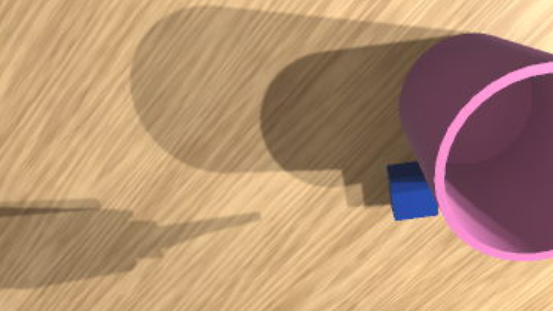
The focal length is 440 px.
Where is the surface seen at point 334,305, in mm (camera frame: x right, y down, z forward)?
(34, 86, 247)

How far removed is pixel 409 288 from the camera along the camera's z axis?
0.24 m

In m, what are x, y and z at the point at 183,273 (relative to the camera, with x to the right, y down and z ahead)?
(-0.049, 0.065, 0.250)

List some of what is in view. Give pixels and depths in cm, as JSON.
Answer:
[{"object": "mug", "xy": [526, 146], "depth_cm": 18.3}, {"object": "block", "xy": [409, 192], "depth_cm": 19.7}]

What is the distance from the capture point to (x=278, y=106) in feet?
0.69

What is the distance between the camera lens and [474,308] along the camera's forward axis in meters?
0.24

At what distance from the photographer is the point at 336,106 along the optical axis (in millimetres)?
205

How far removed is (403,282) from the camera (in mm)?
236

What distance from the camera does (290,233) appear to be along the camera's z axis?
23.3 centimetres

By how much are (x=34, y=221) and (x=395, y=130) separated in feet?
0.62

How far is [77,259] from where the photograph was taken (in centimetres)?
25.5

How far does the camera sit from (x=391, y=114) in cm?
20.3
